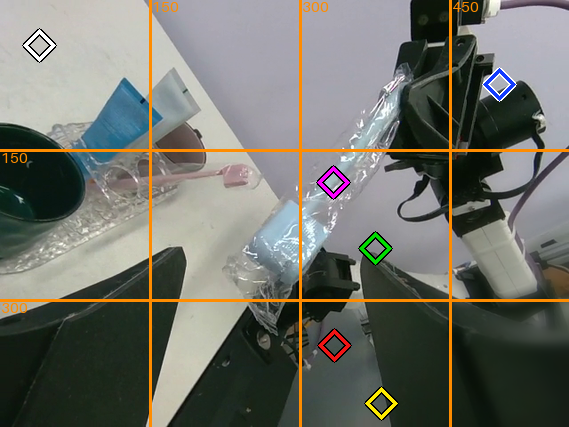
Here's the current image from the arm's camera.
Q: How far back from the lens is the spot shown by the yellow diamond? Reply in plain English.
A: The spot shown by the yellow diamond sits about 75.4 cm away.
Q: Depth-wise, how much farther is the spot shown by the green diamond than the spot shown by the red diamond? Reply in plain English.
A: The gap is 13.6 cm.
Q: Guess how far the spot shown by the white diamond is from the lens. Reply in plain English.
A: The depth is 45.0 cm.
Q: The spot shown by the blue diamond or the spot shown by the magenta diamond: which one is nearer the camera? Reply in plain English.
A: I'd say the spot shown by the magenta diamond.
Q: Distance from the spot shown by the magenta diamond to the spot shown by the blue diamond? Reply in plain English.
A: ~65.6 cm
